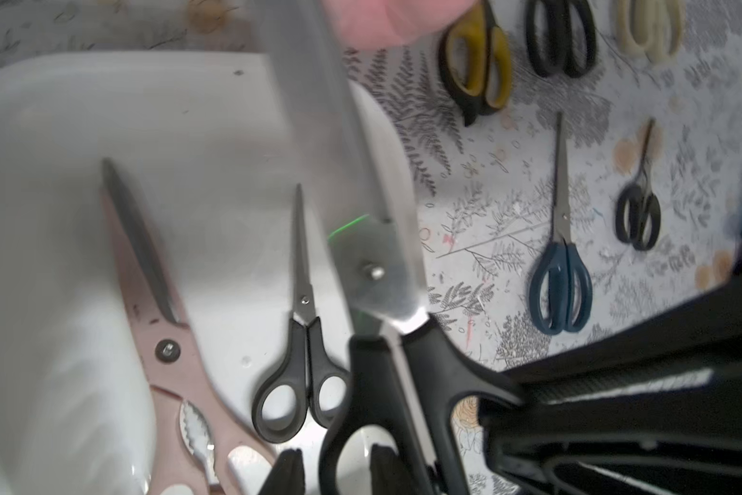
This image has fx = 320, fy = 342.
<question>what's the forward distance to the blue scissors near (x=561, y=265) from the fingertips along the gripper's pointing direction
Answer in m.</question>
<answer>0.183</answer>
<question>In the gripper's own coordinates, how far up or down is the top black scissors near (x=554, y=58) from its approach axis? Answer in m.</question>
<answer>0.119 up</answer>
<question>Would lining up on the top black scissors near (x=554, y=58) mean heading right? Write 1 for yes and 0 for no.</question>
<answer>1</answer>
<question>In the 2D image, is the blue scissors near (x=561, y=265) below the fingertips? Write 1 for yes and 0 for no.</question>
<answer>0</answer>
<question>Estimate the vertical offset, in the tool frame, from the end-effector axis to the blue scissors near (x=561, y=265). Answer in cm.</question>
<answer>2.5 down</answer>
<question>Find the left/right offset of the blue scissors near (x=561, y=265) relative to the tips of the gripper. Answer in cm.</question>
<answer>19.1 right</answer>
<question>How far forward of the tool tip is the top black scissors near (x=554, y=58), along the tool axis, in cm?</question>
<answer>24.2</answer>
